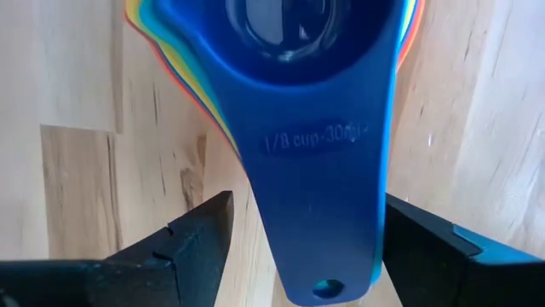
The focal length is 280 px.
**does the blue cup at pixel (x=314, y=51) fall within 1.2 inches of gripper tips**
nope

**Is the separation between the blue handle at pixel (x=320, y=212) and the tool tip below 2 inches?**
yep

